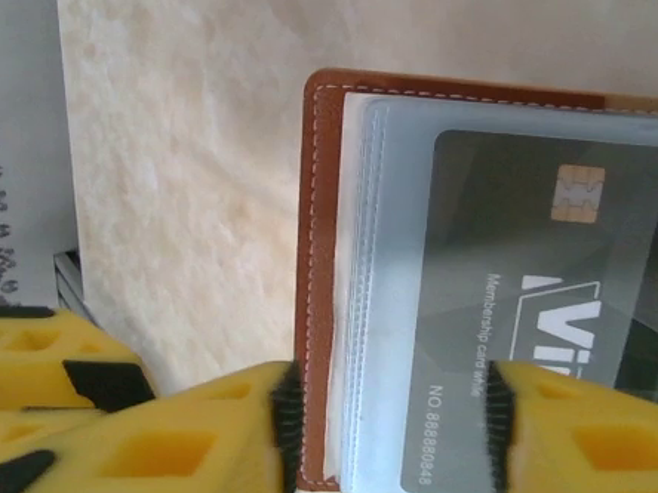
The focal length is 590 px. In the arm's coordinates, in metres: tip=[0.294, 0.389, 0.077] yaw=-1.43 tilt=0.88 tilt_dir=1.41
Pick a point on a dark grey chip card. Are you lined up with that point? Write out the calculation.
Dark grey chip card: pixel (569, 282)
Spot straight below the gripper: (505, 332)
Offset right in the picture ~ 0.008 m
Offset up in the picture ~ 0.011 m
Picture right, in the arm's axes = (cos(yaw), sin(yaw)) = (cos(-1.43), sin(-1.43)) = (0.140, -0.990)
Picture up, in the arm's axes = (-sin(yaw), cos(yaw)) = (0.990, 0.140)
Move = offset right * picture right + offset up * picture up = 0.008 * (0.140, -0.990) + 0.011 * (0.990, 0.140) = (0.012, -0.006) m
New position = tip + move = (0.294, 0.389) + (0.012, -0.006) = (0.306, 0.383) m
Length of the move = sqrt(0.012**2 + (-0.006)**2) = 0.013 m
Lined up (within 0.02 m)? 0.013 < 0.02, so yes
